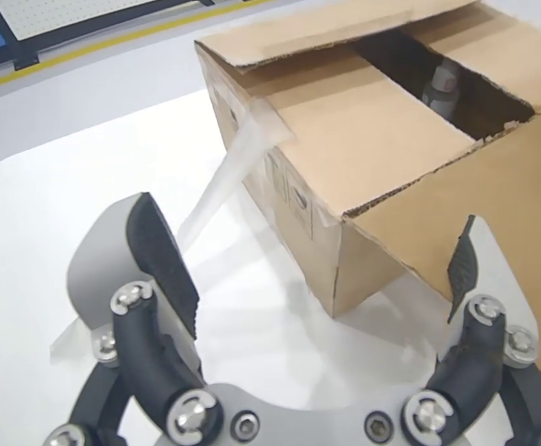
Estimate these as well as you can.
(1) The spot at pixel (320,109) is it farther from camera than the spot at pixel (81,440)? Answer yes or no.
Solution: Yes.
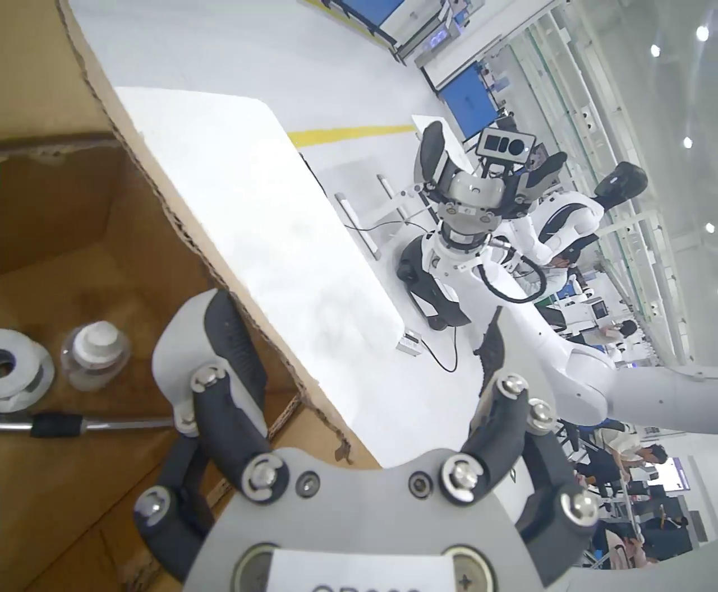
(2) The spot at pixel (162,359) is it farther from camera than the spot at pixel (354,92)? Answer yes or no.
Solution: No.
